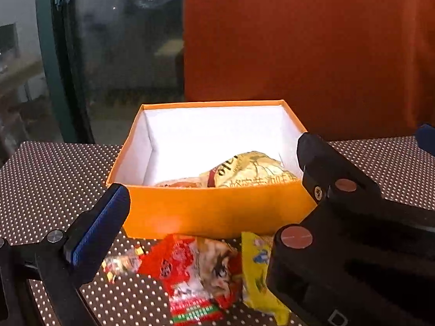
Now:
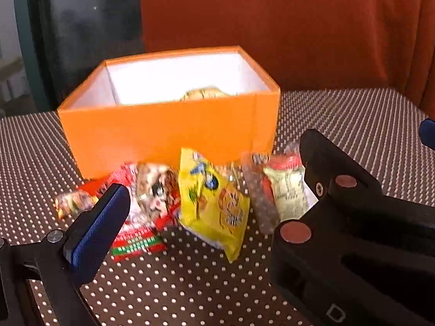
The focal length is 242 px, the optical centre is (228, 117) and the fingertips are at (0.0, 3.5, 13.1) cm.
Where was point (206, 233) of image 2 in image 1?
[265, 309]
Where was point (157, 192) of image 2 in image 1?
[219, 273]
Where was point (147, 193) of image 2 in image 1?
[209, 273]
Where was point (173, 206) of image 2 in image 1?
[235, 285]
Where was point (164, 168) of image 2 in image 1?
[222, 246]
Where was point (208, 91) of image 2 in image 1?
[258, 161]
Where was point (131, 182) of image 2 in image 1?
[191, 260]
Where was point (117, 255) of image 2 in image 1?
[178, 322]
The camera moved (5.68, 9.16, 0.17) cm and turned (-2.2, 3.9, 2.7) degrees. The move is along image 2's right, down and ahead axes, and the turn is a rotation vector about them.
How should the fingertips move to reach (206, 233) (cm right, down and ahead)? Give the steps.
In image 1: (265, 309)
Lens distortion: too large to triangulate
Estimated depth ≈ 21.0 cm
Right of the camera ≈ -2.0 cm
Down from the camera ≈ 11.0 cm
Offset = (right, down, depth) − fingertips = (-2.0, 11.0, 21.0) − (0.0, 3.5, 13.1) = (-2.0, 7.5, 7.9) cm
Would the fingertips close on that exact spot? no
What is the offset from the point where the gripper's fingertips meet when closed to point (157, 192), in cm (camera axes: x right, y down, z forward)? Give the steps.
In image 1: (219, 273)
Lens distortion: too large to triangulate
Estimated depth ≈ 24.3 cm
Right of the camera ≈ -7.6 cm
Down from the camera ≈ 8.1 cm
Offset = (right, down, depth) − fingertips = (-7.6, 8.1, 24.3) − (0.0, 3.5, 13.1) = (-7.6, 4.6, 11.2) cm
Would the fingertips close on that exact spot? no
